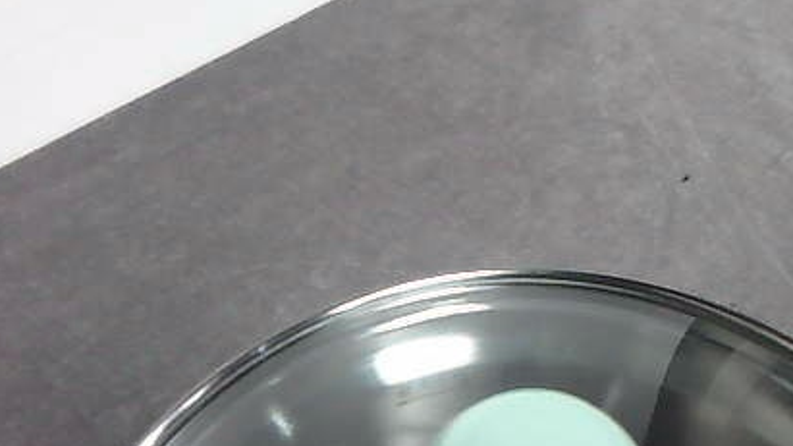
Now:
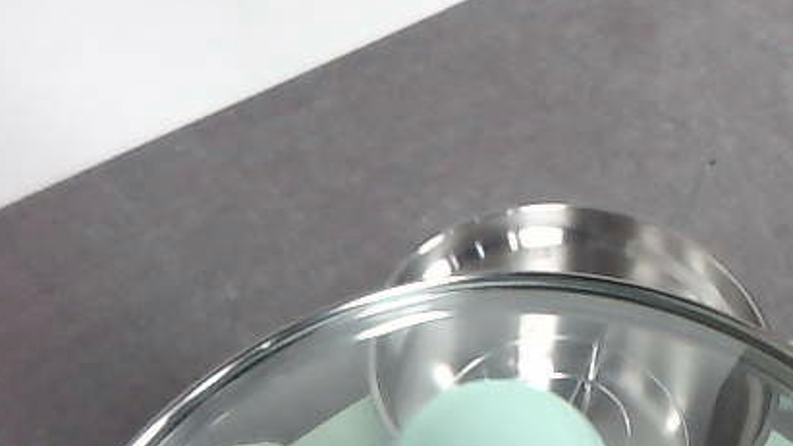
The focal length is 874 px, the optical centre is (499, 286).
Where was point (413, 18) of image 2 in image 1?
[257, 30]
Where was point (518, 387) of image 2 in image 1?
moved
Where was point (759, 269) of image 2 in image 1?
[783, 326]
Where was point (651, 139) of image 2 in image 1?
[596, 156]
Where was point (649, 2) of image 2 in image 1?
out of view
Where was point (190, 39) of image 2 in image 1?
out of view
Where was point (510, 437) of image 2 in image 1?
moved
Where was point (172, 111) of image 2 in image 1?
out of view
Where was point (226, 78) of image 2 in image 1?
out of view
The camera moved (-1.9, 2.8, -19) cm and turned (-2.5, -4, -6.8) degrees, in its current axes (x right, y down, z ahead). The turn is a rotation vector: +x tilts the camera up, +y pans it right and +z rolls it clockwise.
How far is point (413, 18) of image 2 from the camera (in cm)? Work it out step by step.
Match in image 1: (257, 30)
Lens distortion: small
With the camera's turn undone = (257, 30) rotated by (2.5, 4, 6.8) degrees = (352, -31)
Parallax in x = 352 - 413 = -61 px
Pixels from centre = 352 - 499 = -147 px
Depth = (focal length * move right - pixels from centre * move ahead) / parallax = (874 * (-1.9) - (-147) * (-19)) / (-61) = (-1660.6 - 2793) / (-61) = -4453.6 / (-61) = 73.0 cm
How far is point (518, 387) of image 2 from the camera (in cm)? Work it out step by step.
Match in image 1: it moved, so can't triangulate
Depth ~ 11.7 cm
